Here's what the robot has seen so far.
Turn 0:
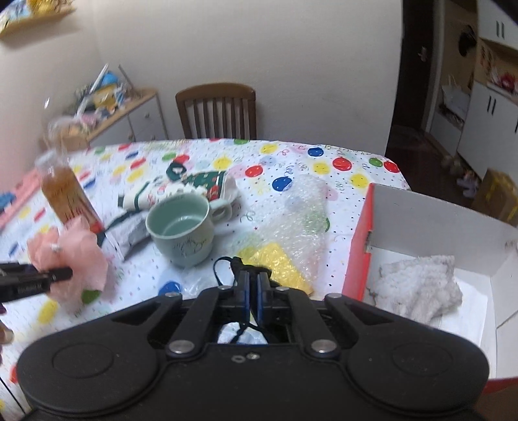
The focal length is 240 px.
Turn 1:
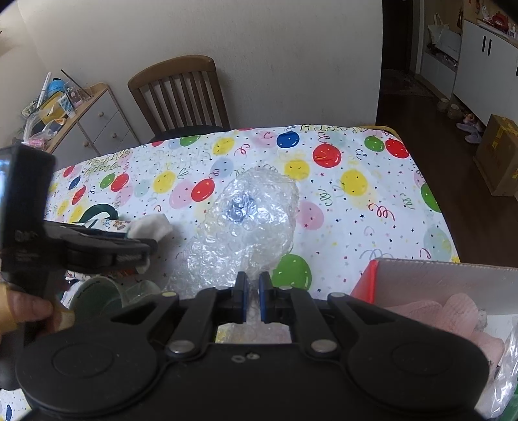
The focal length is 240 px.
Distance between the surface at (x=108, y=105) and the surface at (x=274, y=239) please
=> 1192 mm
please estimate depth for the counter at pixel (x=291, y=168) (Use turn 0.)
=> 485 mm
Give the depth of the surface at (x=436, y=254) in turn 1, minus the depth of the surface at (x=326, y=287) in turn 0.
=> -66 mm
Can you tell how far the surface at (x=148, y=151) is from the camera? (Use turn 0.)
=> 608 mm
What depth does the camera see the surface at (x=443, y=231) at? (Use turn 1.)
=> 240 mm
